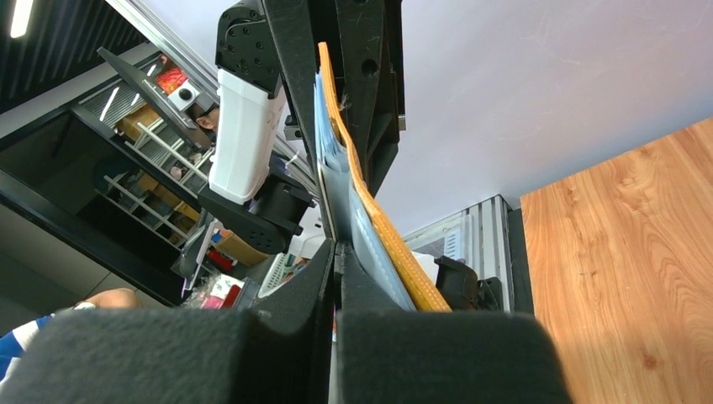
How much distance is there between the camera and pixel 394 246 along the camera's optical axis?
97mm

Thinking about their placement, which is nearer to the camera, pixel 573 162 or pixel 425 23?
pixel 425 23

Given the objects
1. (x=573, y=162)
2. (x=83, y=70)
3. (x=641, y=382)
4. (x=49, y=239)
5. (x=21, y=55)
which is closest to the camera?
(x=641, y=382)

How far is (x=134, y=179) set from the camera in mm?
4177

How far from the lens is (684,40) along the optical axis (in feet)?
1.64

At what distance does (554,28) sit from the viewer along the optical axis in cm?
53.0

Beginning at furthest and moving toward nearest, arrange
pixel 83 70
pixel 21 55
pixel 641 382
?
pixel 83 70, pixel 21 55, pixel 641 382

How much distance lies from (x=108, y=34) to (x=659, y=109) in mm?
4739

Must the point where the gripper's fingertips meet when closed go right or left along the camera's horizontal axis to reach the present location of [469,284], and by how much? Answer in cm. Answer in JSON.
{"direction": "right", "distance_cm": 16.2}

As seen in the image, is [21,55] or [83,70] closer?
[21,55]

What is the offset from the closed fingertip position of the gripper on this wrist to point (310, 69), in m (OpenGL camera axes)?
(-0.015, 0.082, -0.025)

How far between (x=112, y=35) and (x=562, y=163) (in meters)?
4.67

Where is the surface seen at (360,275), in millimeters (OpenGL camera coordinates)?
(2, -21, -101)

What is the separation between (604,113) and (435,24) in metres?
0.31

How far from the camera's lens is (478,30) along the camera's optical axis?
1.831 feet

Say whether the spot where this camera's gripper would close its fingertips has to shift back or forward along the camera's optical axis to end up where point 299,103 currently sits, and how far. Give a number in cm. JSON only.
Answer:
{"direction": "forward", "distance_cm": 3.0}

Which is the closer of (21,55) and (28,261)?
(21,55)

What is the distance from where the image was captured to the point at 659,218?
478 millimetres

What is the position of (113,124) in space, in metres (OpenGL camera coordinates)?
(-2.672, 0.833, -3.987)

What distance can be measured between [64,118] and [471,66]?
4.75 m

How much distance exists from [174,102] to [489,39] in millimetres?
584

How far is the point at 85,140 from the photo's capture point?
157.51 inches

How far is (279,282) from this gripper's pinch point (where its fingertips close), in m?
0.97

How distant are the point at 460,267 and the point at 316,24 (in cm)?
40.0

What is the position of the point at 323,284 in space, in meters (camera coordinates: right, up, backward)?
(-0.008, -0.022, -0.094)

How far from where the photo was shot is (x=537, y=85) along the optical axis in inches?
23.08

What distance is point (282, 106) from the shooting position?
0.35 meters
